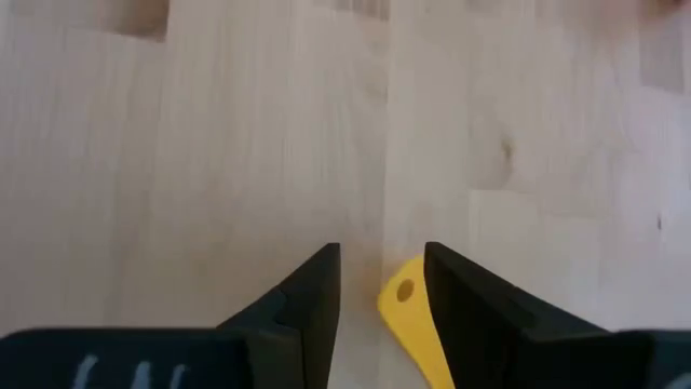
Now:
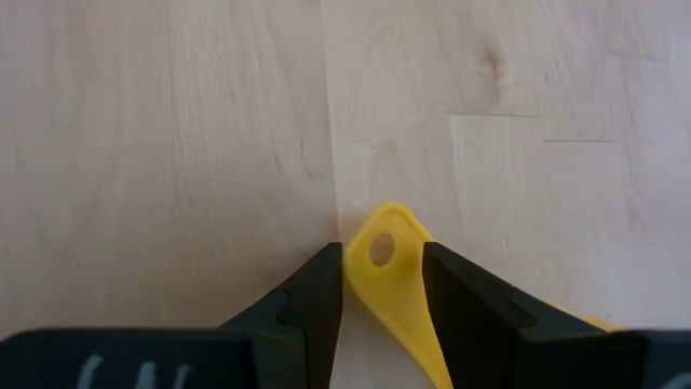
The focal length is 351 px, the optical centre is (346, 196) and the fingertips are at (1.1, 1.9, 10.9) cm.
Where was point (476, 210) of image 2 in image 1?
[482, 260]
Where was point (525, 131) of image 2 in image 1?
[526, 203]
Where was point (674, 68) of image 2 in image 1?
[651, 160]
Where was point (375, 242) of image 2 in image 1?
[402, 284]
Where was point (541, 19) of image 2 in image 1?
[549, 118]
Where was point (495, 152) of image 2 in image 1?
[501, 219]
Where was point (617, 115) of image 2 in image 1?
[600, 194]
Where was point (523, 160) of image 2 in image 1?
[522, 225]
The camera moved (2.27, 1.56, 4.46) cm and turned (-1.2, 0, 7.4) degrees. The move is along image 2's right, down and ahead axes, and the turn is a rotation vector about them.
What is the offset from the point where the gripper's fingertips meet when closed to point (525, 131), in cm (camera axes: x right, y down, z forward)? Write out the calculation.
Match in image 1: (526, 203)
Lens distortion: small
Without the rotation = (526, 203) rotated by (1.2, 0, -7.4) degrees = (525, 172)
Parallax in y = 172 − 131 = 41 px
Pixels from centre = 172 − 196 = -24 px
Depth = (focal length × move down − pixels from centre × move ahead) ÷ parallax = (351 × 1.56 − (-24) × 4.46) ÷ 41 = (547.56 − (-107.04)) ÷ 41 = 654.6 ÷ 41 = 16.0 cm
Right of the camera = (x − centre x) × depth ÷ focal length = (525 − 346) × 16.0 ÷ 351 = 8.2 cm
Down from the camera = (y − centre y) × depth ÷ focal length = (131 − 196) × 16.0 ÷ 351 = -3.0 cm
Offset = (right, down, depth) − fingertips = (8.2, -3.0, 16.0) − (1.1, 1.9, 10.9) = (7.1, -4.9, 5.1) cm
Would the fingertips close on that exact spot? no
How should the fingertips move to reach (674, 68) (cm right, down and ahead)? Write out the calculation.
Match in image 1: (651, 160)
Lens distortion: small
Without the rotation = (651, 160) rotated by (1.2, 0, -7.4) degrees = (644, 113)
Parallax in y = 113 − 68 = 45 px
Pixels from centre = 113 − 196 = -83 px
Depth = (focal length × move down − pixels from centre × move ahead) ÷ parallax = (351 × 1.56 − (-83) × 4.46) ÷ 45 = (547.56 − (-370.18)) ÷ 45 = 917.74 ÷ 45 = 20.4 cm
Right of the camera = (x − centre x) × depth ÷ focal length = (674 − 346) × 20.4 ÷ 351 = 19.1 cm
Down from the camera = (y − centre y) × depth ÷ focal length = (68 − 196) × 20.4 ÷ 351 = -7.4 cm
Offset = (right, down, depth) − fingertips = (19.1, -7.4, 20.4) − (1.1, 1.9, 10.9) = (18.0, -9.3, 9.5) cm
Would the fingertips close on that exact spot? no
